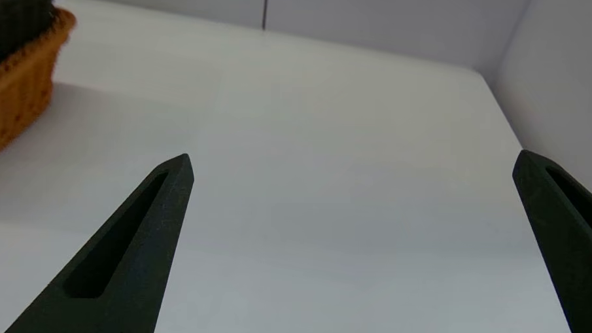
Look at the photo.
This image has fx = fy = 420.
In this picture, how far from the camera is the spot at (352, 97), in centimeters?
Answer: The z-distance from the camera to the spot at (352, 97) is 57.3 cm.
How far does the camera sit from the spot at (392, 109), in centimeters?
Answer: Relative to the camera, the spot at (392, 109) sits at a depth of 56.2 cm.
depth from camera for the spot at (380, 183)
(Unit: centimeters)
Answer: The spot at (380, 183) is at a depth of 43.2 cm.
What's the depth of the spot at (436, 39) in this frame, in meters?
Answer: In camera coordinates, the spot at (436, 39) has a depth of 0.690 m.
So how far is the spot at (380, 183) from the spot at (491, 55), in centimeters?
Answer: The estimated distance from the spot at (491, 55) to the spot at (380, 183) is 41.1 cm.
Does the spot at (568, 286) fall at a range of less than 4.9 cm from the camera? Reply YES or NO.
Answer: NO
